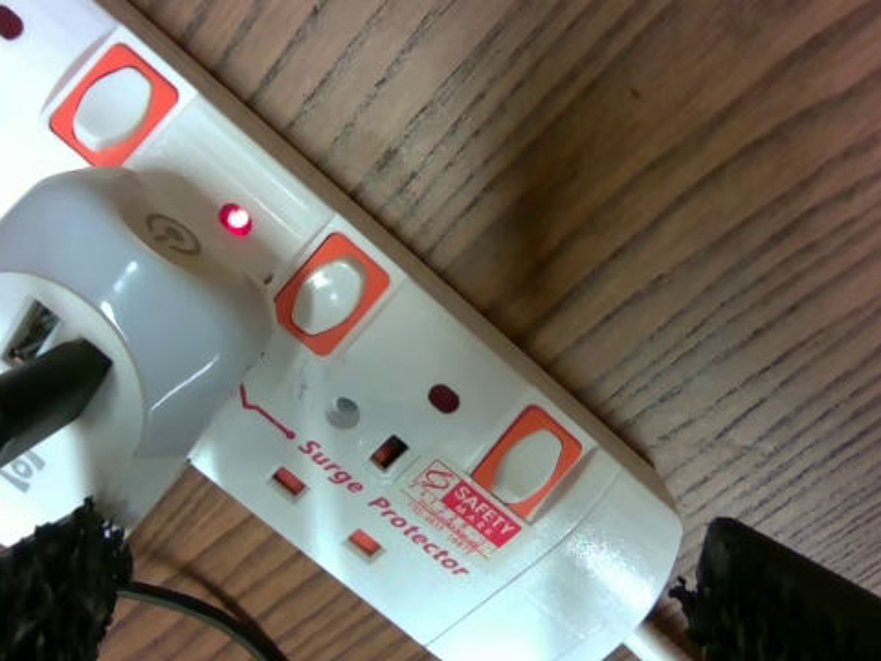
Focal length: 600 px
[request] What is the depth value of the white power strip in centimetres?
[reply] 12.4
[request] Report the distance the small red light at [232, 217] lies ahead of the fingertips along the gripper's heading. I need it in centimetres.
[reply] 4.1
[request] right of the claw: the small red light at [232, 217]? Write 1 for yes and 0 for no.
[reply] 0
